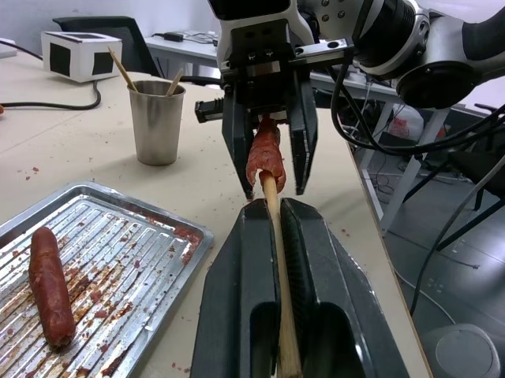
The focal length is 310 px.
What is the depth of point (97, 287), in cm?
21.1
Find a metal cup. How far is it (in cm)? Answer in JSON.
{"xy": [157, 118], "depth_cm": 34.5}
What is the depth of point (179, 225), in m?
0.27
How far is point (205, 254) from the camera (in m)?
0.25
